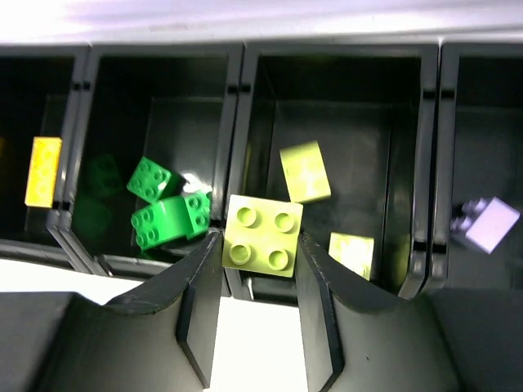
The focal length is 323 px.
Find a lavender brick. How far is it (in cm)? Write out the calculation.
Position in the image: (486, 224)
Edge pixels: (465, 246), (500, 200)
Apparent size = √((500 - 465)² + (246 - 200)²) = 58 px
Real size ≈ 3.7 cm
Distance = focal length × real size / apparent size = 323 × 3.7 / 58 = 20.6 cm
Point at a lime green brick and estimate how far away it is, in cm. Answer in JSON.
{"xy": [261, 235], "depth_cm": 13.7}
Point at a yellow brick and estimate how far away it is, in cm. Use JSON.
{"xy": [43, 171], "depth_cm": 29.4}
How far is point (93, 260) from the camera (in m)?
0.249
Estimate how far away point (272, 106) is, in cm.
26.8
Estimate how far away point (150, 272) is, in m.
0.250
